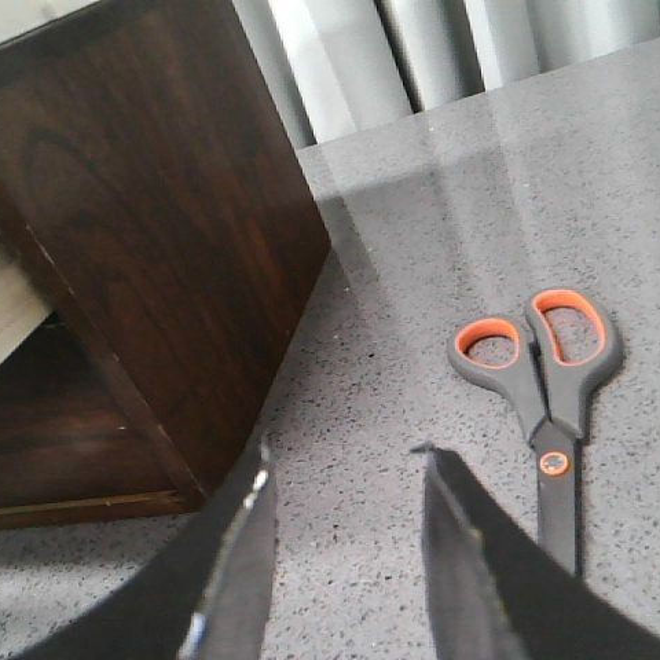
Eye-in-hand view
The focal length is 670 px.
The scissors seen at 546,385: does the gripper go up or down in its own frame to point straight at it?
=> Down
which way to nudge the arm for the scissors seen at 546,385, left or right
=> Right
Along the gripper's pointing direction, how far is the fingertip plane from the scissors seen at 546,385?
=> 167 mm
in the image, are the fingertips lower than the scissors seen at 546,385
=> Yes
